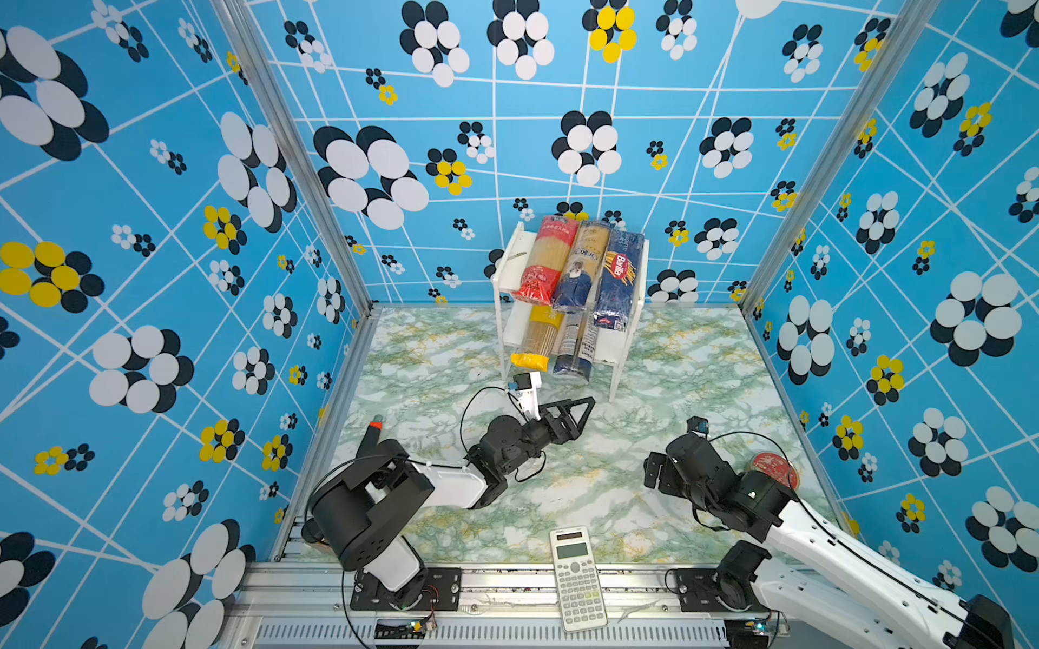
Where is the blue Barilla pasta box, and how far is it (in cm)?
(623, 262), 78.4 cm
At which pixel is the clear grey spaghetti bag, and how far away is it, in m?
(577, 345), 0.881 m
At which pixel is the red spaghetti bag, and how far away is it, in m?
(539, 283), 0.742 m
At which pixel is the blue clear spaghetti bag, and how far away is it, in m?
(576, 290), 0.738 m
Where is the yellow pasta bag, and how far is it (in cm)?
(546, 320), 93.0 cm
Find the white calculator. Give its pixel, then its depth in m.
(577, 580), 0.749 m
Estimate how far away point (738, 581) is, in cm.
64.5
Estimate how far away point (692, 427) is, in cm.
73.2
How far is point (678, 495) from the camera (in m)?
0.71
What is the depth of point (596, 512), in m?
0.85
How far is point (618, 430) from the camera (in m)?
0.96
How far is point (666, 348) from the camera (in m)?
1.12
